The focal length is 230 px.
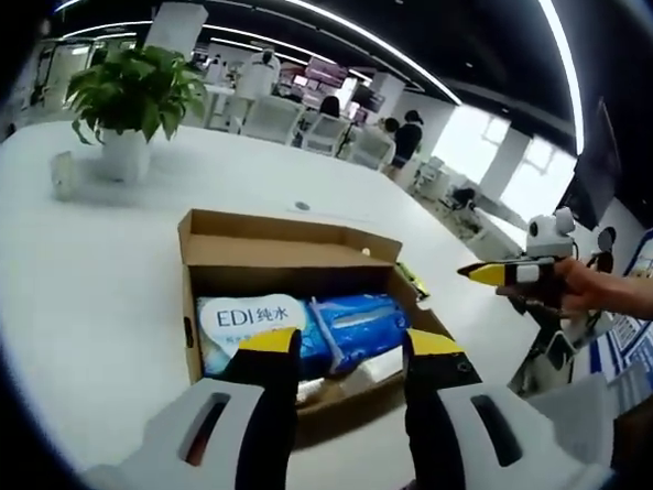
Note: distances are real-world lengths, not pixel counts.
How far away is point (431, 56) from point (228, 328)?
5683 millimetres

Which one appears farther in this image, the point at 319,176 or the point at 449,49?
the point at 449,49

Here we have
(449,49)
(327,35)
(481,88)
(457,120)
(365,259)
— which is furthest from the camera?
(457,120)

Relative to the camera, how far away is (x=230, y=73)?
408.0cm

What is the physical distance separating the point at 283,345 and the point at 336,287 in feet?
0.72

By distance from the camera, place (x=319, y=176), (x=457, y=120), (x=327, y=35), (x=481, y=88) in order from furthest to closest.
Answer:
(x=457, y=120), (x=327, y=35), (x=481, y=88), (x=319, y=176)

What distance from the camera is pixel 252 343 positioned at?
9.7cm

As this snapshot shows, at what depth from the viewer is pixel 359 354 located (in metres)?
0.25

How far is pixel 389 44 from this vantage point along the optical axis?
338.2 centimetres

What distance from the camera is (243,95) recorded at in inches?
81.67

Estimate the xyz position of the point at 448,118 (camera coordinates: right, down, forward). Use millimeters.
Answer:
(3218, -3384, 4963)

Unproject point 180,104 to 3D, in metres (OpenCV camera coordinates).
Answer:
(-0.340, -0.307, 0.378)

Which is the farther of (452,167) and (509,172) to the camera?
(452,167)

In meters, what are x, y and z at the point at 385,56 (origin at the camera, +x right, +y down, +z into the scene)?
(1.353, -4.610, 4.222)

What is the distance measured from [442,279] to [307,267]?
43.5 cm

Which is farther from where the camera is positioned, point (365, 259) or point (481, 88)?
point (481, 88)

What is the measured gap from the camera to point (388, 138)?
2.93 m

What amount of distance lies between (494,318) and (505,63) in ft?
13.98

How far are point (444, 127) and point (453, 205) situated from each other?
96.32 inches

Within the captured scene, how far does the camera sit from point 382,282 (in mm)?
356

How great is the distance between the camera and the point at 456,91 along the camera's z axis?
4.33 meters

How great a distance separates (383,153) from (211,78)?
4.12 m

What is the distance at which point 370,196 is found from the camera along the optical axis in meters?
0.86
